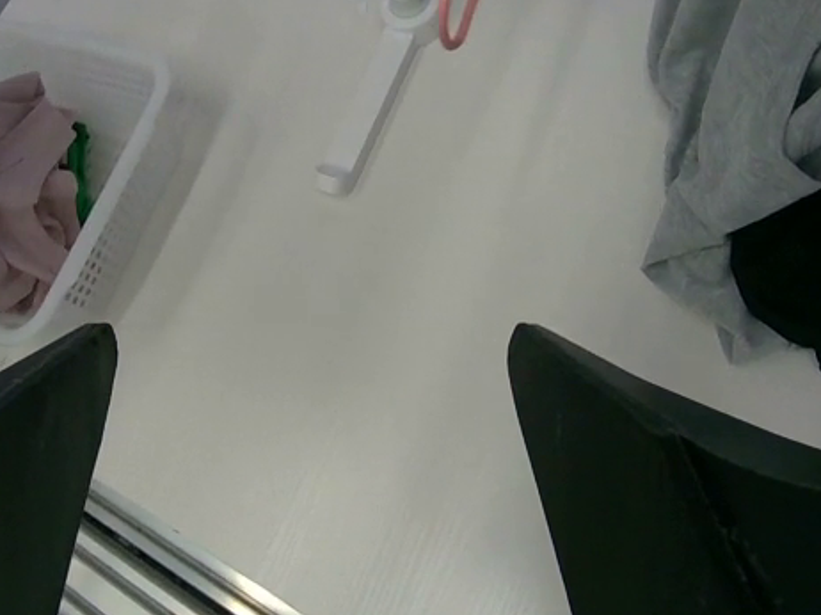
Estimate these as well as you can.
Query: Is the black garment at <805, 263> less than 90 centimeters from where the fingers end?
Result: yes
